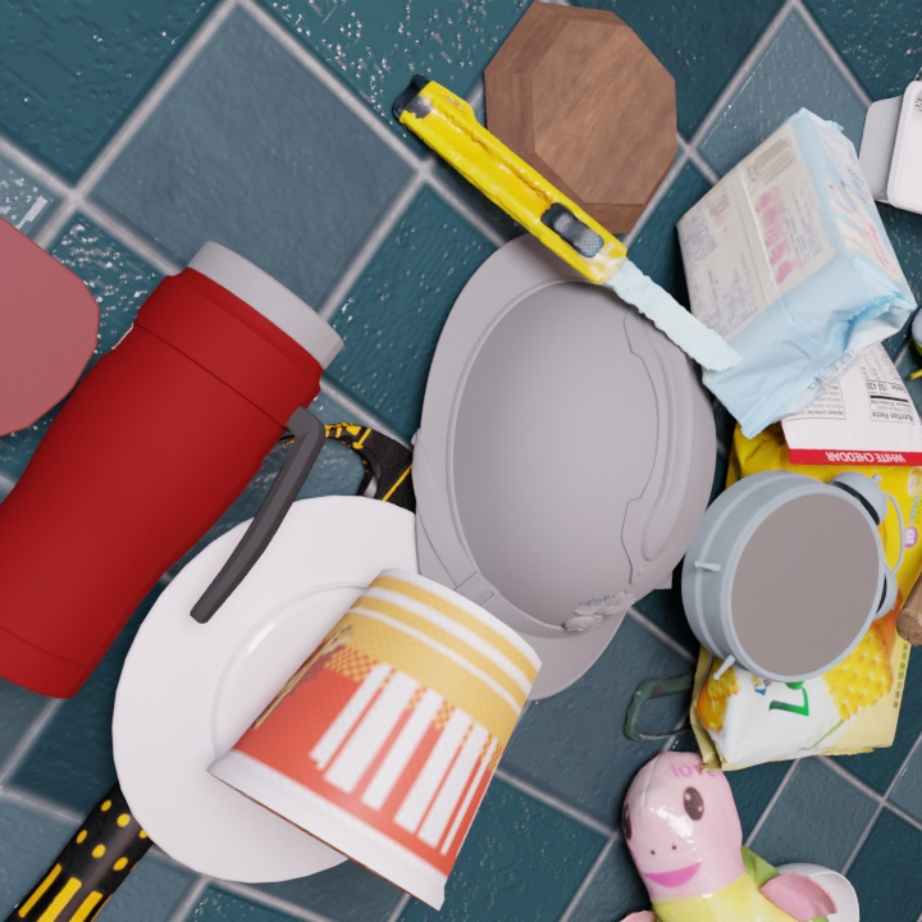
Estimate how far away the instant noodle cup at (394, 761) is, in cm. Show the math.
Opposite edges: (472, 603), (322, 843)
Physical size ~ 13.6 cm
Apparent size = sqrt((472 - 322)**2 + (843 - 603)**2) = 283 px
Focal length ~ 1180 px
Distance from the camera = focal length * physical size / apparent size = 1180 * 13.6 / 283 = 56.7 cm
